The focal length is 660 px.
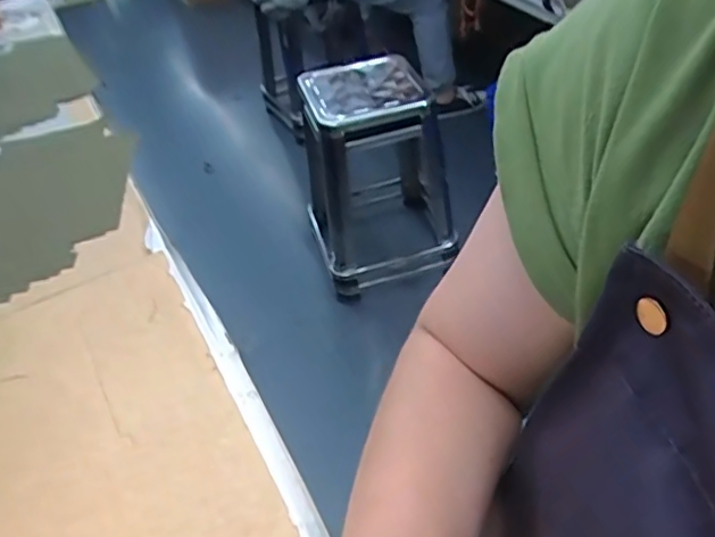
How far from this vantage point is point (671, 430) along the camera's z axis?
0.636 ft

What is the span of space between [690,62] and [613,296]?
2.93 inches

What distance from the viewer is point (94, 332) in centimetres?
75.2

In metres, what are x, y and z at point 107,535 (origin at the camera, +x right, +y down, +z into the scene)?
(-0.217, 0.232, 0.588)

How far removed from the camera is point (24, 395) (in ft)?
2.285

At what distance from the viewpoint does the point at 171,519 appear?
0.593 meters

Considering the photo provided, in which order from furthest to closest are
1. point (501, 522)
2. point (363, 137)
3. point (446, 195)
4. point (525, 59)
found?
point (446, 195) → point (363, 137) → point (501, 522) → point (525, 59)

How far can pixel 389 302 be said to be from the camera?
1.766 metres

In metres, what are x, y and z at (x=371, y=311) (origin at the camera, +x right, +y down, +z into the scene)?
(0.038, 0.115, 1.770)

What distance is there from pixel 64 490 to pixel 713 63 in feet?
2.073

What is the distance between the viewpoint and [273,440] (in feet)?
2.068

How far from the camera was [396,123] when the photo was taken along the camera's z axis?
4.818ft

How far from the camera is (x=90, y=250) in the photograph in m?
0.845

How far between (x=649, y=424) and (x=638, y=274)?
0.049 meters

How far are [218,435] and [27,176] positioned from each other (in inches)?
29.08

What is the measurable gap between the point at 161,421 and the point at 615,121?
0.570 m

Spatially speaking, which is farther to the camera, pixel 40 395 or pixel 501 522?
pixel 40 395

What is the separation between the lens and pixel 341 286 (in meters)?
1.759

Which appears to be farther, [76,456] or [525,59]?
[76,456]

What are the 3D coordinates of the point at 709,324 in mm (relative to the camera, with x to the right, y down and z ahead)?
(96, 15, 174)

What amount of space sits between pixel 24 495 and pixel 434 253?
1.241 m

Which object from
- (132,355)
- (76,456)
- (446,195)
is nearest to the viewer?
(76,456)

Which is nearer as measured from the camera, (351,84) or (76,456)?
(76,456)
